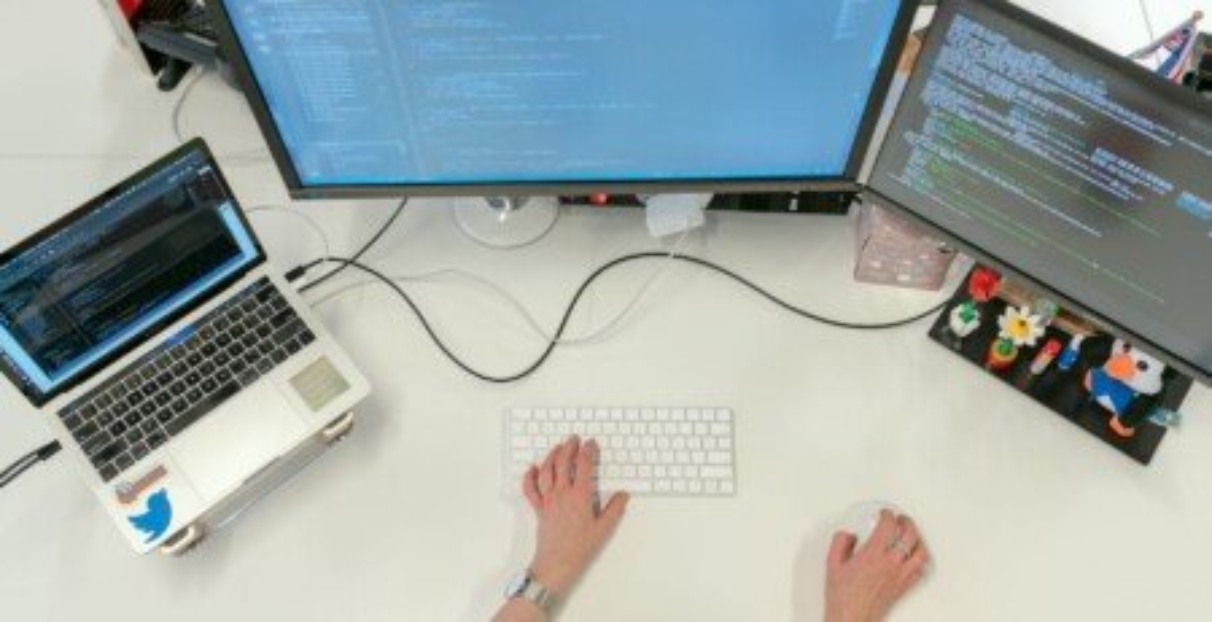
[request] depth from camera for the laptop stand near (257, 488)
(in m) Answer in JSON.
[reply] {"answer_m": 1.96}
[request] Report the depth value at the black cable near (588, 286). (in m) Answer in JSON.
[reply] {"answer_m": 2.11}
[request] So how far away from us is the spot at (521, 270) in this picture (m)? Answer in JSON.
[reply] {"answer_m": 2.12}
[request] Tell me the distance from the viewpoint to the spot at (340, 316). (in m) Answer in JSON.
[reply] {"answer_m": 2.08}
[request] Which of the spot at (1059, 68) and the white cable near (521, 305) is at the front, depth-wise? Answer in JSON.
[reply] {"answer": "spot at (1059, 68)"}
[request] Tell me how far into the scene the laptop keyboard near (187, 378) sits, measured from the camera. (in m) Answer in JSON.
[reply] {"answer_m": 1.95}
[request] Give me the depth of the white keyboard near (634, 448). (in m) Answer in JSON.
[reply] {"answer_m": 1.99}
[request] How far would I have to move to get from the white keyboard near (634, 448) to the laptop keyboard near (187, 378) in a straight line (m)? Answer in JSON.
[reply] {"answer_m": 0.54}
